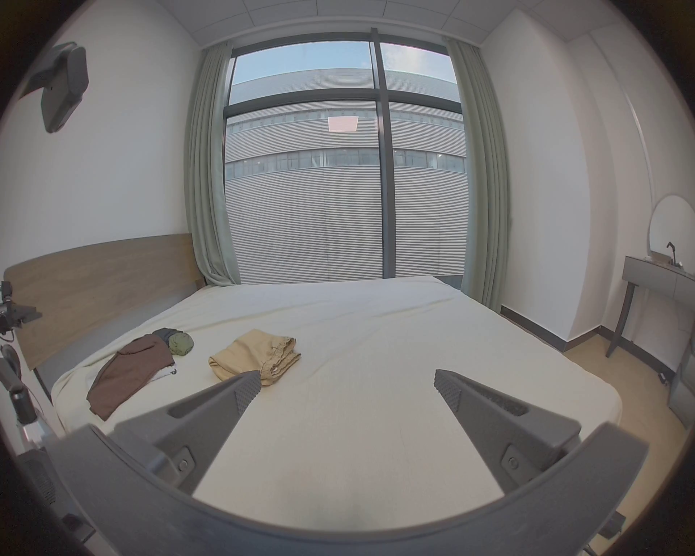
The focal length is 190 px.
Range to the spot at (287, 442) (feet)? Leave out the unit.
Answer: 1.0
The spot at (197, 222) is how far from the camera (feet)? Leave out the unit.
Answer: 4.0
Compare the spot at (302, 297) with the spot at (303, 278): which one is closer to the camera?
Answer: spot at (302, 297)
If I'm looking through this camera, how far away is the spot at (373, 162) (feet)? Leave out the unit.
Answer: 4.6
depth from camera for the spot at (217, 216)
In feet, please. Leave out the unit.
Answer: 4.1
